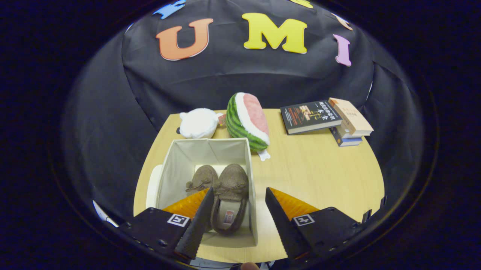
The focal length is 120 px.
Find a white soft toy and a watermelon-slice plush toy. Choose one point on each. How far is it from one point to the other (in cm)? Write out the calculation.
White soft toy: pixel (199, 123), depth ≈ 40.5 cm
Watermelon-slice plush toy: pixel (246, 119), depth ≈ 37.6 cm
Difference in the image plane ≈ 16.3 cm
Depth difference = 40.5 - 37.6 = 2.9 cm
Total distance = sqrt(difference in the image plane^2 + depth difference^2) = sqrt(16.3^2 + 2.9^2) = 16.6 cm
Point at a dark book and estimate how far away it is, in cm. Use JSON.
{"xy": [309, 116], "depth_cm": 46.7}
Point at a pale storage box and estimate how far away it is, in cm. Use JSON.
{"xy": [192, 153], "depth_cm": 31.6}
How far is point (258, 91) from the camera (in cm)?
65.1
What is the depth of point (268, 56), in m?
0.49
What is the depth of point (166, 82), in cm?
53.8
